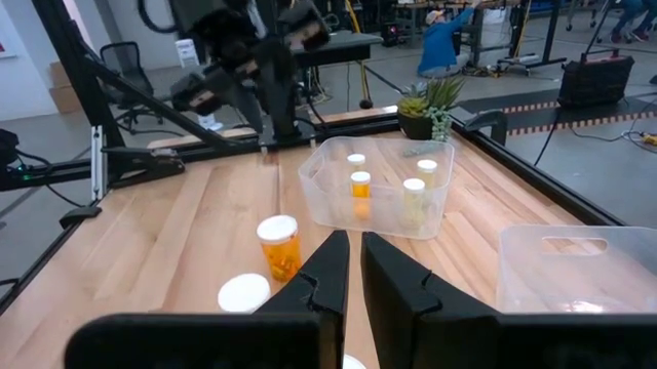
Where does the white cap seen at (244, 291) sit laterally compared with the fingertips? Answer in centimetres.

8.1 centimetres left.

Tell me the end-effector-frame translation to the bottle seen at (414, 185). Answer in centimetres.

9.9 centimetres right; 8.8 centimetres down; 29.4 centimetres forward.

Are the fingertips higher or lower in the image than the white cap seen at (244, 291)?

Higher.

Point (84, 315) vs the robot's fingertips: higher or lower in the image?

Lower.

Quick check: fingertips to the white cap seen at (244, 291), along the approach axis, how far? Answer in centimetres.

14.0 centimetres.

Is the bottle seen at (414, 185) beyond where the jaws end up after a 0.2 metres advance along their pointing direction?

Yes.

